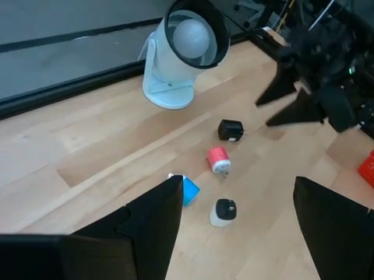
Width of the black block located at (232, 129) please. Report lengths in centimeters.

I'd estimate 4.9 cm.

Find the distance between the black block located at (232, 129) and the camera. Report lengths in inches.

It's about 18.7 in away.

